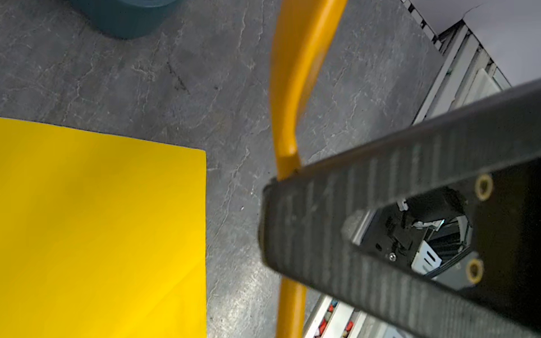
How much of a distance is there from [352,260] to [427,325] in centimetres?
1.7

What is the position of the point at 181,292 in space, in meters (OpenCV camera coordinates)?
(-0.080, 0.104, 0.323)

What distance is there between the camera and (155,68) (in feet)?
1.214

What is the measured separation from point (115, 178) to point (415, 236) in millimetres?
356

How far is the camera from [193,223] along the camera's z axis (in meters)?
0.346

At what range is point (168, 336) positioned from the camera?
306 mm

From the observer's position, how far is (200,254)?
13.44 inches

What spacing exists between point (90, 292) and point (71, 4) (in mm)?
239

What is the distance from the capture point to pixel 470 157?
0.070 m

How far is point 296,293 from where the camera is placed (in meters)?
0.080

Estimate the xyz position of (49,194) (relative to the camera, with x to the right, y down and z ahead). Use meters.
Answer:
(-0.179, 0.019, 0.289)

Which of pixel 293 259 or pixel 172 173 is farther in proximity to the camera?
pixel 172 173

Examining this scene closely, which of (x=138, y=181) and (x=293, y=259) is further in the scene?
(x=138, y=181)

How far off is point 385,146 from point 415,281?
2.4 cm

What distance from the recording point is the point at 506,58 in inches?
26.40

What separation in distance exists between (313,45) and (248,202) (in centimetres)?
30.9

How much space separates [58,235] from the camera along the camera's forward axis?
0.933 feet

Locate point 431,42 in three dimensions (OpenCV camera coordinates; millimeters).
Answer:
(231, -167, 612)

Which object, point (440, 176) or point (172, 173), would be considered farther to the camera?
point (172, 173)

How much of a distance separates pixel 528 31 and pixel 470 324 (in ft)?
2.233

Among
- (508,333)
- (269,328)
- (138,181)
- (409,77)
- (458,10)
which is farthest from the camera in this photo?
(458,10)

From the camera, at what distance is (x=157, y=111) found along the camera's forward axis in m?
0.359

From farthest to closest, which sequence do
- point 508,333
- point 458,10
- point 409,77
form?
point 458,10 → point 409,77 → point 508,333
